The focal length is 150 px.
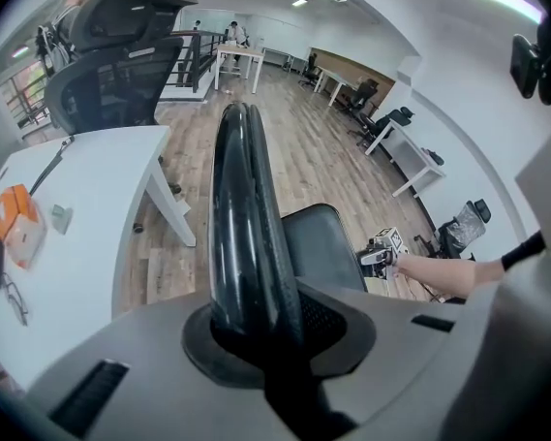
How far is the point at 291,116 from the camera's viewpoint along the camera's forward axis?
211.3 cm

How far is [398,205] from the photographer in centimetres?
185.9

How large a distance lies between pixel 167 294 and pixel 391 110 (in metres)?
4.605

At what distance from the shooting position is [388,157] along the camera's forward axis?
105.60 inches

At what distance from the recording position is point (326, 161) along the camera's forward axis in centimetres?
174.1

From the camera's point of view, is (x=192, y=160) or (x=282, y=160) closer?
(x=192, y=160)

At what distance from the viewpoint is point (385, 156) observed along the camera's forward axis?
265.4 centimetres

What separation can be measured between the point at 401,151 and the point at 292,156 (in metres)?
2.759

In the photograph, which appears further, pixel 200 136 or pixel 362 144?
pixel 362 144

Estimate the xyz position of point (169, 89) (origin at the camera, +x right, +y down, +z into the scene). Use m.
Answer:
(-1.747, -2.100, 1.500)

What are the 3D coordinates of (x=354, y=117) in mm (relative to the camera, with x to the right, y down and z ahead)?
(2307, -2894, 3278)

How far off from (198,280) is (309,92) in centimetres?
514.0

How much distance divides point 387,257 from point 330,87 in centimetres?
603.8

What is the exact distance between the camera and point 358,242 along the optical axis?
129.6 centimetres

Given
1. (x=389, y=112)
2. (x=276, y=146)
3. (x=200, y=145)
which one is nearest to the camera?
(x=200, y=145)

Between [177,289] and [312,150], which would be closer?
[177,289]

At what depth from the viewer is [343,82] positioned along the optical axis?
267.6cm

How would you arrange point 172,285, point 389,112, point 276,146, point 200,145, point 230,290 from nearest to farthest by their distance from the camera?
point 230,290 < point 172,285 < point 200,145 < point 276,146 < point 389,112

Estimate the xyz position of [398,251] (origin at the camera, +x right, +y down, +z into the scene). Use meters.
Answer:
(0.399, 0.109, 0.393)

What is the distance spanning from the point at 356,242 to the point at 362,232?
0.172 meters

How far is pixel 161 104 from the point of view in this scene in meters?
1.425

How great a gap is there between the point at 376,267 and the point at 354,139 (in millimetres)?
3020

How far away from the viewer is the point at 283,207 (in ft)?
3.987
